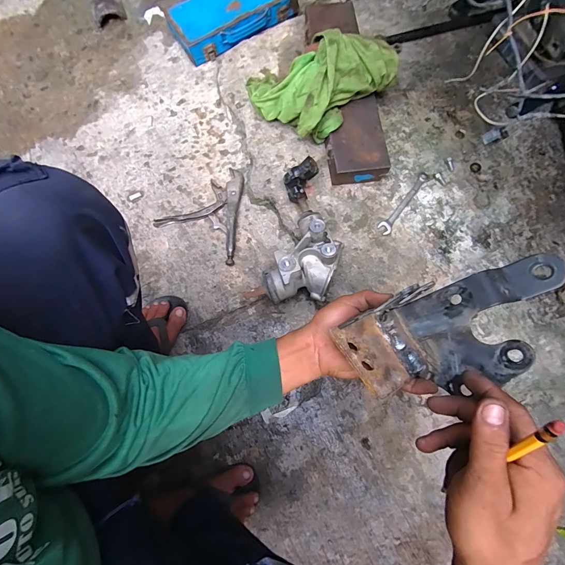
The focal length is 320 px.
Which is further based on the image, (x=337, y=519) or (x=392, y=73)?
(x=392, y=73)

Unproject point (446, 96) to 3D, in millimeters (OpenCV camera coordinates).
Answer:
(383, -433, 744)

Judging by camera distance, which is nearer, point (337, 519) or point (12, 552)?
point (12, 552)

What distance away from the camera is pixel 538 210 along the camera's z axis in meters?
0.678

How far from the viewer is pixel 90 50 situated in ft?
2.841

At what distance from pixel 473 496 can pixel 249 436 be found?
1.498 ft

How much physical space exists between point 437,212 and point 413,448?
1.544 feet

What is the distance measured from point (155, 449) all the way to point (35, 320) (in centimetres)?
17.6

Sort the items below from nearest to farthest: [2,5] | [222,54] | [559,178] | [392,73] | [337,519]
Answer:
1. [337,519]
2. [392,73]
3. [559,178]
4. [222,54]
5. [2,5]

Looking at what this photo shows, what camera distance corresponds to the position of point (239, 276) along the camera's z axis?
2.210ft

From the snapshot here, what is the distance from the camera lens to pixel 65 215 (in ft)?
0.813

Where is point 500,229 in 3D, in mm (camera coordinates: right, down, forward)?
(456, -111, 664)

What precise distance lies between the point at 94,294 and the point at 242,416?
198 millimetres

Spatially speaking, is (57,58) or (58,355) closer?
(58,355)

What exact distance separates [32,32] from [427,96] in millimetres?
1074

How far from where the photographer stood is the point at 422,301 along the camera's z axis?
1.194ft

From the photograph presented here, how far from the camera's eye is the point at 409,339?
361 millimetres

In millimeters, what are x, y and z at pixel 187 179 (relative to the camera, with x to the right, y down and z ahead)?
(-224, -240, 740)

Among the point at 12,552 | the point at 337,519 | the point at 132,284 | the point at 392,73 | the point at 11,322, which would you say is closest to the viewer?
the point at 12,552

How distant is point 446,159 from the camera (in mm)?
691

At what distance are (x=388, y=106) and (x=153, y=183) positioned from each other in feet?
1.885

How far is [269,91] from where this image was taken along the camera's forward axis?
0.677 m

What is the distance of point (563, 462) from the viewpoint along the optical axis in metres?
0.582
